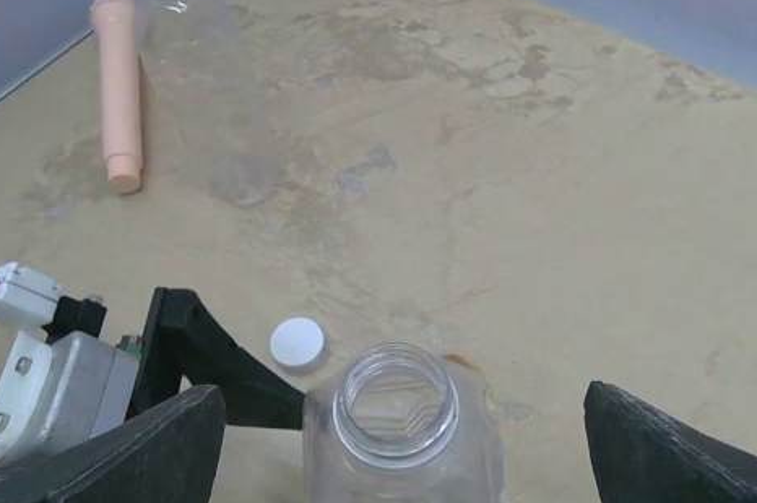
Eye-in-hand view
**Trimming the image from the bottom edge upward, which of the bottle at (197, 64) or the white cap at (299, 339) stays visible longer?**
the bottle

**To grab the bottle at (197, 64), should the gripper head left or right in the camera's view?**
left

